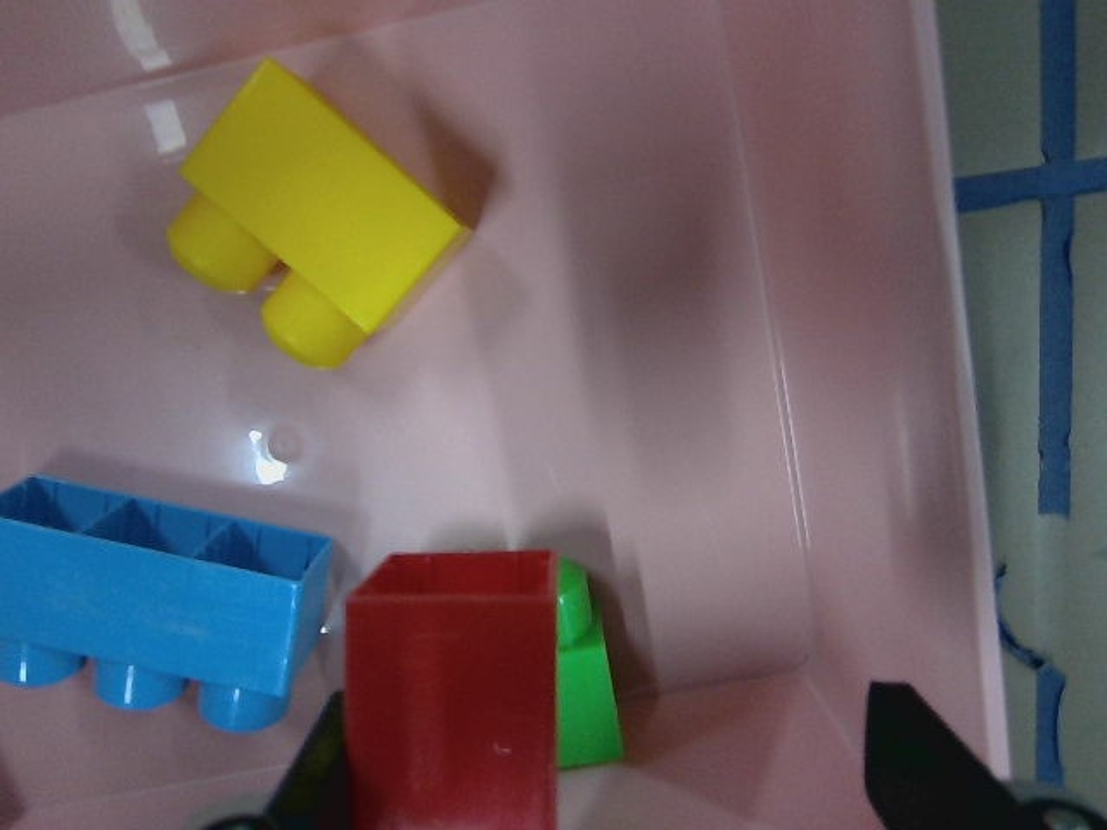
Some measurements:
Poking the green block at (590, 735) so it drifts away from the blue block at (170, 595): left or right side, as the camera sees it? left
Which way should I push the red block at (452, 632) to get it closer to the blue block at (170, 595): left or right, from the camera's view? left
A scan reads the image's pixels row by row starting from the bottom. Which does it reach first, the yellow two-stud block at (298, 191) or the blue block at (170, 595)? the blue block
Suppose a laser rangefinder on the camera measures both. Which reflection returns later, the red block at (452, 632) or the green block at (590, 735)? the green block
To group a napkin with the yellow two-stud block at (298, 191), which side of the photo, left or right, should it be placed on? left
